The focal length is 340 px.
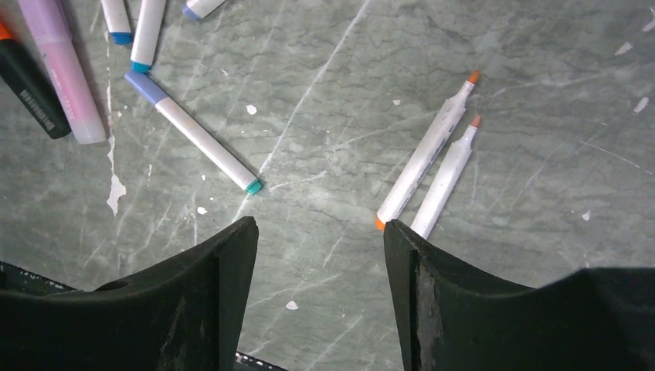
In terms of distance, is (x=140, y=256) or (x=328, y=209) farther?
(x=140, y=256)

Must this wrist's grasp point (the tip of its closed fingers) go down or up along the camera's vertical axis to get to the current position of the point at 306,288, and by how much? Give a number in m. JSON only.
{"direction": "down", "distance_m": 0.065}

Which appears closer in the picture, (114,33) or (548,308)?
(548,308)

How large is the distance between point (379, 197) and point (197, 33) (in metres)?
0.164

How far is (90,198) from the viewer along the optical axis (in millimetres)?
292

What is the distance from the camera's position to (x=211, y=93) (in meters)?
0.233

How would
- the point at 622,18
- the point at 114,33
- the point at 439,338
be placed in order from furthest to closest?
the point at 114,33, the point at 622,18, the point at 439,338

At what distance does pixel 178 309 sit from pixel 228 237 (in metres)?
0.041

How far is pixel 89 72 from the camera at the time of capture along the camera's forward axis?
0.250 meters

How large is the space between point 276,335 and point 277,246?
9.0 centimetres

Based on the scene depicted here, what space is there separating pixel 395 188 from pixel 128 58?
0.693ft

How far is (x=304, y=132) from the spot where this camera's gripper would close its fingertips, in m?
0.095

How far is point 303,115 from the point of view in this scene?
0.730ft

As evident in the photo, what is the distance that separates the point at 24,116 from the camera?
11.00 inches

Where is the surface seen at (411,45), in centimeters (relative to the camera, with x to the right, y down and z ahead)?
(4.5, -8.0, 19.4)

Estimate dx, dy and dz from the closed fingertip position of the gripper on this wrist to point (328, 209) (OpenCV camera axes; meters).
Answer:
(0.002, -0.001, 0.091)

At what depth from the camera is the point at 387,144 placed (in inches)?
8.49

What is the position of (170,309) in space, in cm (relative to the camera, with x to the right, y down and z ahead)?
(-3.4, 2.6, 6.9)

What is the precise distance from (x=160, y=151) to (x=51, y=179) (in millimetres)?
125

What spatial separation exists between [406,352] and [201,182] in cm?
20.7

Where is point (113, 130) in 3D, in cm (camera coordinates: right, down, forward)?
(-17.3, -4.2, 26.2)

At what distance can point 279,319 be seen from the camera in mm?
285

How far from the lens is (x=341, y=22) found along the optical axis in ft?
0.652

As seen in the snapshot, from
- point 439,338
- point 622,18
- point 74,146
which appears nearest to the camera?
point 439,338

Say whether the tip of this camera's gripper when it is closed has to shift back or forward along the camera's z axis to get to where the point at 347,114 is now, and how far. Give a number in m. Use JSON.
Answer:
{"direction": "forward", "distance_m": 0.066}

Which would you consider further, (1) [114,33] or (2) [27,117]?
(2) [27,117]

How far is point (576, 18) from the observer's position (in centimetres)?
17.2
